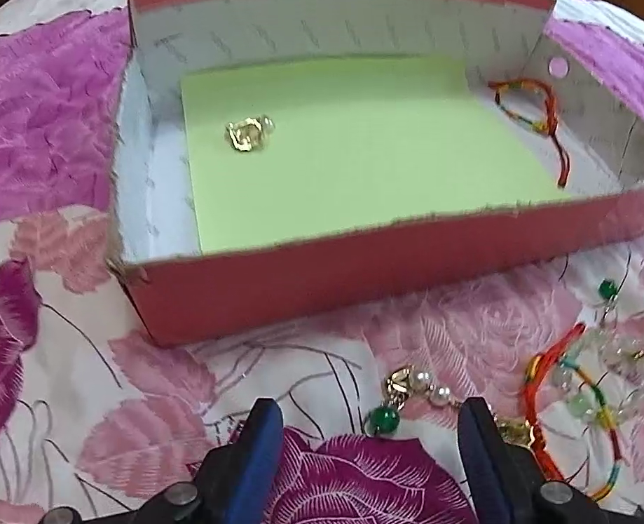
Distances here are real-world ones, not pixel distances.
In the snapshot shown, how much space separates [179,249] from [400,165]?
0.386 ft

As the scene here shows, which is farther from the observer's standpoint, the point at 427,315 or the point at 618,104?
the point at 618,104

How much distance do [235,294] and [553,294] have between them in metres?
0.14

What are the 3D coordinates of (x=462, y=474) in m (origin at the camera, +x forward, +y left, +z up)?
(0.119, -0.044, -0.067)

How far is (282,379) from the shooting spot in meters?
0.14

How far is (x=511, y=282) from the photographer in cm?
17.3

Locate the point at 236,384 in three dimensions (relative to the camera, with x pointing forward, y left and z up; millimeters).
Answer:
(137, 29, -40)

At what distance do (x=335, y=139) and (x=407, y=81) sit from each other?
0.08m

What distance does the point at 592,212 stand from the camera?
0.16 m

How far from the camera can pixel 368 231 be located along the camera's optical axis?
0.12 m

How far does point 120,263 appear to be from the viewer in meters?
0.11

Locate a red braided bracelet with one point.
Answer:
(527, 103)

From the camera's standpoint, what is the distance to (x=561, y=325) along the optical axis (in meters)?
0.16

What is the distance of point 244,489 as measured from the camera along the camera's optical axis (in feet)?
0.27

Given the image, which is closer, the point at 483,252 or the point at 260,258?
the point at 260,258

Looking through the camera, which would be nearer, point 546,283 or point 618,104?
point 546,283

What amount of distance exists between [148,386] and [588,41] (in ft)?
2.11

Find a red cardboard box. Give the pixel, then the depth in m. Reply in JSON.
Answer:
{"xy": [373, 272], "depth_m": 0.144}

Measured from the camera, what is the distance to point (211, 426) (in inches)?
4.97
